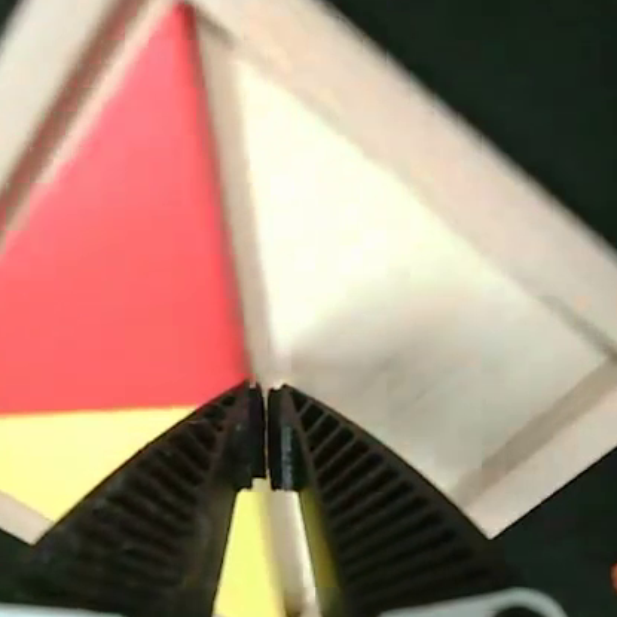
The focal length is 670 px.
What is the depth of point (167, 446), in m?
0.108
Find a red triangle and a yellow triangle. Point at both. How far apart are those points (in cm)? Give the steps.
Red triangle: at (91, 280), depth: about 12.3 cm
Yellow triangle: at (20, 454), depth: about 14.3 cm
Offset across the image: about 4.2 cm
Depth offset = 14.3 - 12.3 = 2.0 cm
Total distance = sqrt(offset across the image^2 + depth offset^2) = sqrt(4.2^2 + 2.0^2) = 4.7 cm
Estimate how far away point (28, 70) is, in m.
0.106
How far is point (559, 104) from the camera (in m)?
0.107
